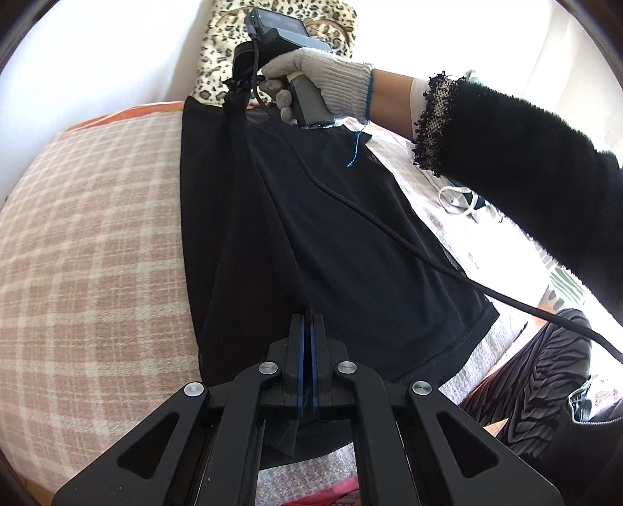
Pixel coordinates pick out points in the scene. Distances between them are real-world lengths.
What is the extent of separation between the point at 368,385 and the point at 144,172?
30.7 centimetres

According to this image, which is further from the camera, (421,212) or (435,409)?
(421,212)

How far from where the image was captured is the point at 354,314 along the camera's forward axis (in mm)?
179

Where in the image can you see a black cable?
[389,229]

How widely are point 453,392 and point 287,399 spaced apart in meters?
0.179

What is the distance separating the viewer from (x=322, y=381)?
7.2cm

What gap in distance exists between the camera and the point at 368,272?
20.8 cm

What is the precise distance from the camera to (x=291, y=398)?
6.7 cm

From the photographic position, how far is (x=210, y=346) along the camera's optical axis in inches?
5.05

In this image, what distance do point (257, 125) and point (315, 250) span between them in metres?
0.241

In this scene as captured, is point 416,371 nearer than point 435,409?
No

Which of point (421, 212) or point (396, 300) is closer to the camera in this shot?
point (396, 300)

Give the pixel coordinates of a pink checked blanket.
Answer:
(89, 241)

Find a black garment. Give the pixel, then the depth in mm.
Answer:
[331, 233], 226 mm

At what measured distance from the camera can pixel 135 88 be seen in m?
0.358

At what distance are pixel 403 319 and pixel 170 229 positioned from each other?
22.0 cm

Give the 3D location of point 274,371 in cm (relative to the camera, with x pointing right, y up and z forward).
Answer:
(-1.2, -3.8, 7.6)

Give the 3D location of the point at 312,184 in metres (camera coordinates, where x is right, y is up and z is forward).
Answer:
(0.004, 0.086, 0.264)

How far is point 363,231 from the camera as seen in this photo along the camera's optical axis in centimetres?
24.0

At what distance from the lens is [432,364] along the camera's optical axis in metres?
0.167
